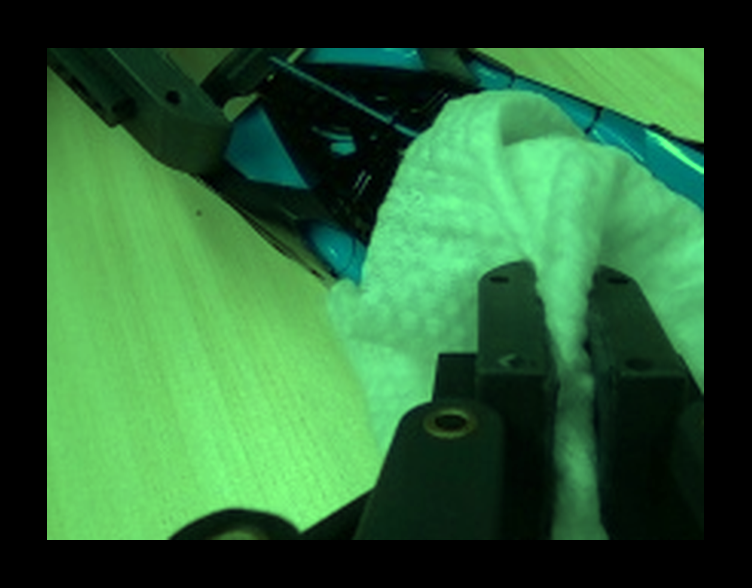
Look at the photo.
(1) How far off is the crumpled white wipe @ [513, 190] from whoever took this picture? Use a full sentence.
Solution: The camera is separated from the crumpled white wipe @ [513, 190] by 0.101 m.
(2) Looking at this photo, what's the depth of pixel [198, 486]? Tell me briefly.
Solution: The camera's distance to pixel [198, 486] comes out to 0.152 m.
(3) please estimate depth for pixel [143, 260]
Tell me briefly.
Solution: The distance between the lens and pixel [143, 260] is 0.193 m.
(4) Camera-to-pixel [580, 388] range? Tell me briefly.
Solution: From the lens, pixel [580, 388] is about 0.084 m away.
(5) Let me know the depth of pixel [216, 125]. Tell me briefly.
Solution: Pixel [216, 125] is at a depth of 0.141 m.
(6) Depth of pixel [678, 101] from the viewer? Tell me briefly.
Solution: Pixel [678, 101] has a depth from the camera of 0.162 m.
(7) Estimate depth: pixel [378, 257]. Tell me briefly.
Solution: The image puts pixel [378, 257] at a depth of 0.110 m.
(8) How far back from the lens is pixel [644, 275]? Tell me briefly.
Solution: Pixel [644, 275] sits 0.099 m from the camera.
